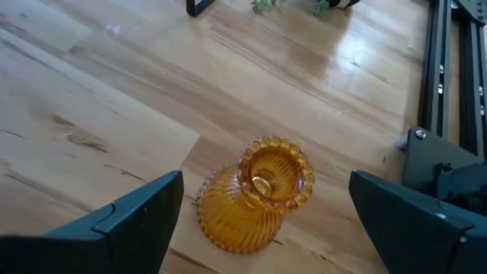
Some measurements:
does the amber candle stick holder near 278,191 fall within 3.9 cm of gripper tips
Yes

